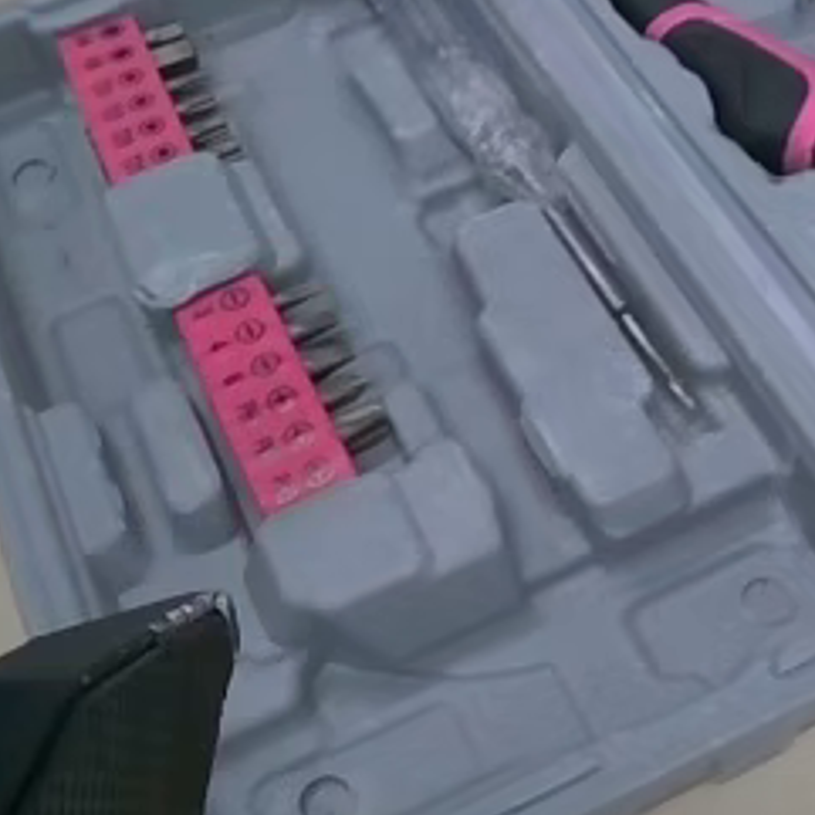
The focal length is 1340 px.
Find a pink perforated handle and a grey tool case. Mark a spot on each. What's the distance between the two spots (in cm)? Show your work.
Pink perforated handle: pixel (292, 458), depth ≈ 20.6 cm
Grey tool case: pixel (569, 610), depth ≈ 19.7 cm
Gap in the image plane ≈ 4.8 cm
Depth gap = 20.6 - 19.7 = 0.9 cm
Total distance = √(gap in the image plane² + depth gap²) = √(4.8² + 0.9²) = 4.9 cm
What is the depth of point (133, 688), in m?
0.082
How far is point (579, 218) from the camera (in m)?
0.231
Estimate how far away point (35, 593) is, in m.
0.195
